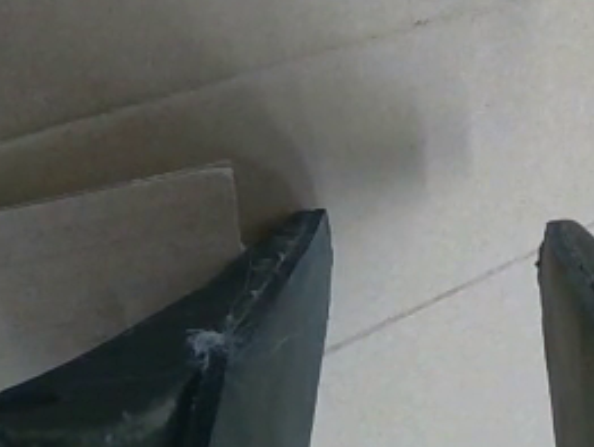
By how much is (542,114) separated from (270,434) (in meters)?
0.089

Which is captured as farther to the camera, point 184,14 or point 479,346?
point 479,346

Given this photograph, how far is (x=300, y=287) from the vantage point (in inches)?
4.99

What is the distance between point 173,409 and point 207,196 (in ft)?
0.206

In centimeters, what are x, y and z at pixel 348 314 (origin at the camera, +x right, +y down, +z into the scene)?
(1.0, 1.6, 16.6)

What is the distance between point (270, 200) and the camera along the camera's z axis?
14.2 centimetres

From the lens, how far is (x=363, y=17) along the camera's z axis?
0.438ft

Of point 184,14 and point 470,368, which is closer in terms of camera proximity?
point 184,14

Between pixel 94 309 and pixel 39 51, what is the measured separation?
39mm

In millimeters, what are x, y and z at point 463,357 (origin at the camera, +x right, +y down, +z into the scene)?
(36, 29, 192)

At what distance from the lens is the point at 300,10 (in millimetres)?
127

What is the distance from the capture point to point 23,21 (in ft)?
0.356

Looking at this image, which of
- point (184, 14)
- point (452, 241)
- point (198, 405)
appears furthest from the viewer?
point (452, 241)

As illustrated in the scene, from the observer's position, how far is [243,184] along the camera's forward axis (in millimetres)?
138

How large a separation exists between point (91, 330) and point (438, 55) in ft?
0.223

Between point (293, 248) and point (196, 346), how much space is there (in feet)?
0.120

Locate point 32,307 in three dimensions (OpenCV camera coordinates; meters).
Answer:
(-0.035, 0.011, 0.127)

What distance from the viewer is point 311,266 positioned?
5.30 inches

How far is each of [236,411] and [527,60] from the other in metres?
0.094

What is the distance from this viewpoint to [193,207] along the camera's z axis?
0.436ft

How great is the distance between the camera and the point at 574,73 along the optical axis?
0.165m

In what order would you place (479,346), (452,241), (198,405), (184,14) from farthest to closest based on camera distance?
(479,346) > (452,241) > (184,14) > (198,405)
